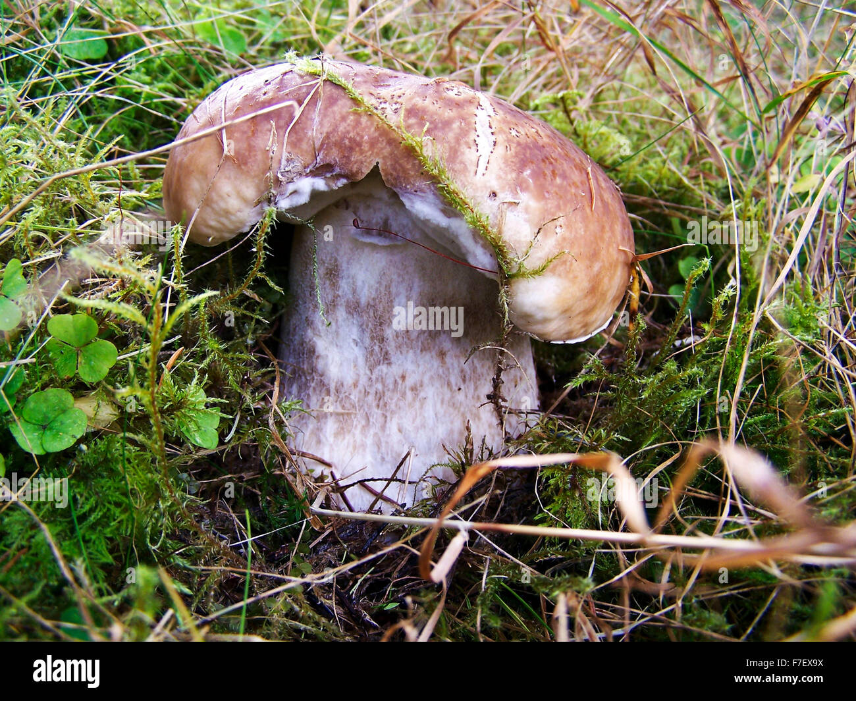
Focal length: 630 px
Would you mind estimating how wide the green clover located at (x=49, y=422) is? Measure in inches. About 0.7 in
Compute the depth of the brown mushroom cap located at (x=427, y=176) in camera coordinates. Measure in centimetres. About 16.3 cm
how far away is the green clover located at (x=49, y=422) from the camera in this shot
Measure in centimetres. About 16.5 cm
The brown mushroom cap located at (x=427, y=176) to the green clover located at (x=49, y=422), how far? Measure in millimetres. About 118 mm
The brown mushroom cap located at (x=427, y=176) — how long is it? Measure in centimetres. About 12.4 cm
